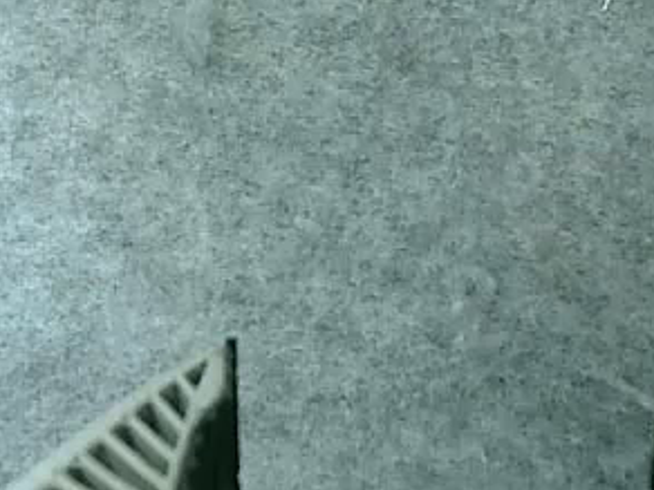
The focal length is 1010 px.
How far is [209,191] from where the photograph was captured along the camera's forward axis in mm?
247

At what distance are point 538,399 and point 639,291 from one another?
3.4cm

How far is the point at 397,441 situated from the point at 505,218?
58 millimetres

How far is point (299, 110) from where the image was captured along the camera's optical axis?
0.249m

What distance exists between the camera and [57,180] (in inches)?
9.89

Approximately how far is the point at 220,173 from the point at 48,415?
2.74 inches

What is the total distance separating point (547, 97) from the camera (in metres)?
0.244

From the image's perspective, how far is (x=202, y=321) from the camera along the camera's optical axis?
0.787 ft

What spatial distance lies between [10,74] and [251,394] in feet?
0.338

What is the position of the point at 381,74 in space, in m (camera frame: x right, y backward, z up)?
(0.014, -0.249, 0.042)

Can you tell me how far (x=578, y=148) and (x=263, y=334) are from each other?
0.287 feet

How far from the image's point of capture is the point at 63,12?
260 millimetres

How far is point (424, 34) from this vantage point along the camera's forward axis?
250 mm

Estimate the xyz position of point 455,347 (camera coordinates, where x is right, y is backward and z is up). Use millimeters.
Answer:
(30, -233, -24)

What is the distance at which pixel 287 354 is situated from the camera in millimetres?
236

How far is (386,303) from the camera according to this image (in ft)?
0.775

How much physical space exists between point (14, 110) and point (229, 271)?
2.75 inches

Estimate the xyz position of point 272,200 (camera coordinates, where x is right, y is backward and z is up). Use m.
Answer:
(-0.013, -0.244, 0.011)
